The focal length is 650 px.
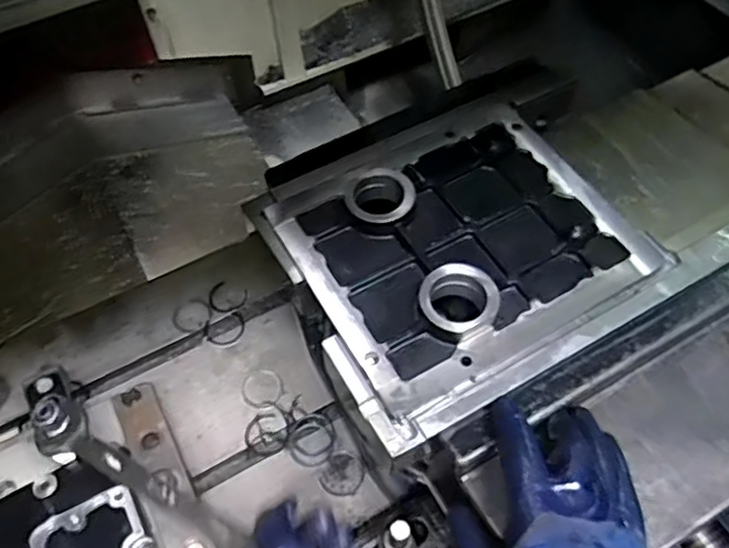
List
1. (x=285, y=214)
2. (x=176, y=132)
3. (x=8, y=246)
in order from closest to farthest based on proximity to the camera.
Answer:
(x=285, y=214), (x=8, y=246), (x=176, y=132)

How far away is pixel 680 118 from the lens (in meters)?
0.898

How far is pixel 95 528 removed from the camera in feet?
1.800

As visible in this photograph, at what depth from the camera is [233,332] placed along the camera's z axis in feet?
2.307

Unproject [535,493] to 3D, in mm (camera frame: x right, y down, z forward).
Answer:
(103, 133, 390)

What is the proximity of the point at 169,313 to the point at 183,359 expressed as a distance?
2.31 inches

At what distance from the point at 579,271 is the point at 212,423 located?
0.380 meters

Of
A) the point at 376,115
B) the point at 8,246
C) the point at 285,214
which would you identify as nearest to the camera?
the point at 285,214

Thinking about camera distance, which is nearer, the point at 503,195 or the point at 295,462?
the point at 503,195

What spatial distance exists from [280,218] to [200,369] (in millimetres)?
233

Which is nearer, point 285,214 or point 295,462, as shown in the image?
point 285,214

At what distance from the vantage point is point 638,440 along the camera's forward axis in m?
0.452

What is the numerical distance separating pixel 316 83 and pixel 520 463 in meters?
1.168

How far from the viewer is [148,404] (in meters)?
0.631

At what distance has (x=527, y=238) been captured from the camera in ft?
1.672

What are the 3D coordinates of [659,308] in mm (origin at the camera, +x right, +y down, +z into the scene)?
(221, 26, 482)

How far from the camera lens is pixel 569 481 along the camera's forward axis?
39.3 centimetres

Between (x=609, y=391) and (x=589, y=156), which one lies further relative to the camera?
(x=589, y=156)

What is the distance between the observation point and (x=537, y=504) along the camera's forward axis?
0.387 metres

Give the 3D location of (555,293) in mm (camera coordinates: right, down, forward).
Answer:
(144, 15, 487)

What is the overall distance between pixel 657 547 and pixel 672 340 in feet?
0.470

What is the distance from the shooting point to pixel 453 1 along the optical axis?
1445mm

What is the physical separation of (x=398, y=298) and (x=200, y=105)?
3.147 ft
